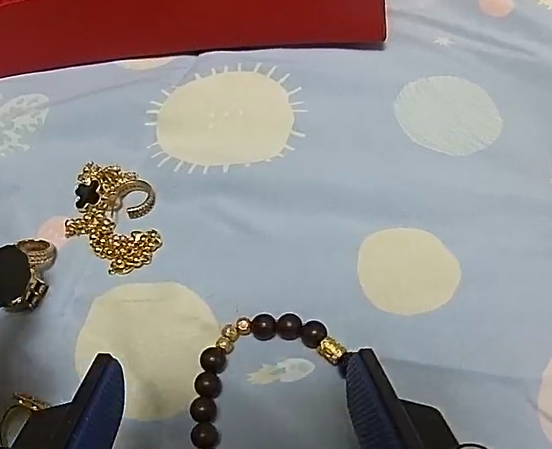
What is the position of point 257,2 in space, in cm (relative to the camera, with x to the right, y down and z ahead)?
(-0.7, -10.1, 22.0)

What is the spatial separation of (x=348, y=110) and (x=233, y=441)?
0.139 meters

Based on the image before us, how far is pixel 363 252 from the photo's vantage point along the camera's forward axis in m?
0.172

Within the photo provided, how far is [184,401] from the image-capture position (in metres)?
0.149

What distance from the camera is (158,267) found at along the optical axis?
0.179m

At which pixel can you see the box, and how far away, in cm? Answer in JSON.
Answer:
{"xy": [189, 19], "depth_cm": 23.1}

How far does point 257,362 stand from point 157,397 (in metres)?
0.033

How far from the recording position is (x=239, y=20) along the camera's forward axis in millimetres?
229

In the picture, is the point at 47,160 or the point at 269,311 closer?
the point at 269,311

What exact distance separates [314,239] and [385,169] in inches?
1.61

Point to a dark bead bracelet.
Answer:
(214, 436)

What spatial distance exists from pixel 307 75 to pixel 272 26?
30 millimetres

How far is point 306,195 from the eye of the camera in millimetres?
189

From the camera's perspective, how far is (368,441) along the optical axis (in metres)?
0.106

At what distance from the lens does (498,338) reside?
0.147m

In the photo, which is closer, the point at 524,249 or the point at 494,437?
the point at 494,437

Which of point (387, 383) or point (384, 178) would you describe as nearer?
point (387, 383)

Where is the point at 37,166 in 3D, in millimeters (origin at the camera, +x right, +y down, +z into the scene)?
(-111, -27, 220)

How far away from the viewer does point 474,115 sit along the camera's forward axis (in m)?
0.202
